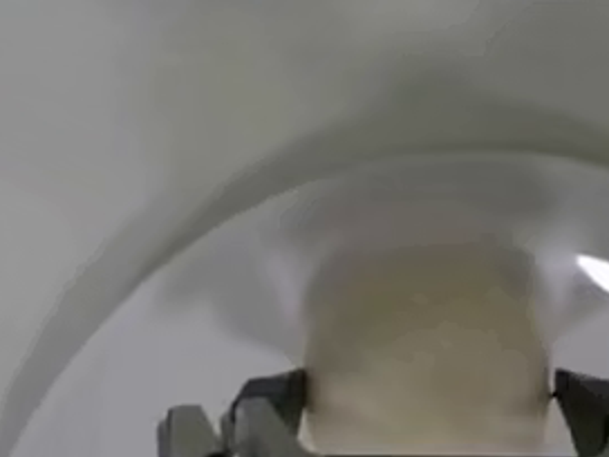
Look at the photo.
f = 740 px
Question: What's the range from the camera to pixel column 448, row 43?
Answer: 25.6 cm

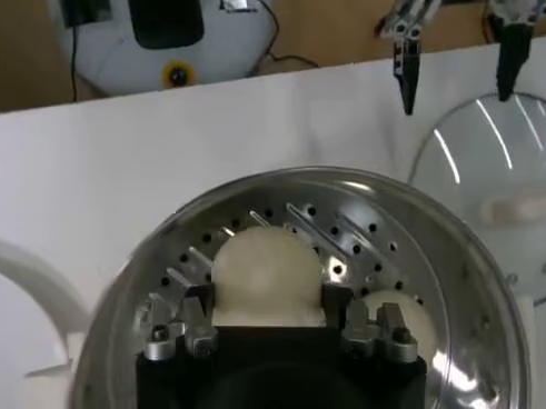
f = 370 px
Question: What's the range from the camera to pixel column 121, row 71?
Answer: 89.7 cm

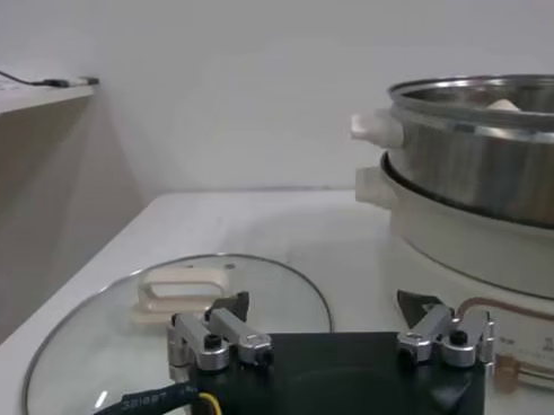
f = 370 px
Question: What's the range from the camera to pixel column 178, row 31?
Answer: 67.2 cm

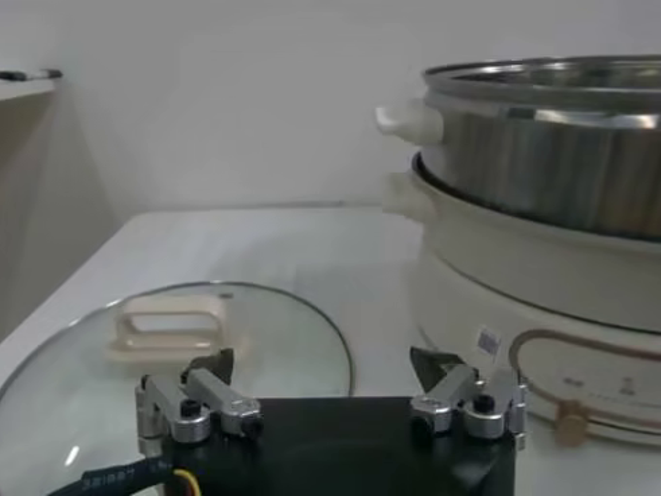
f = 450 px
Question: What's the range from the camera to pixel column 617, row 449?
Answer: 31.4 cm

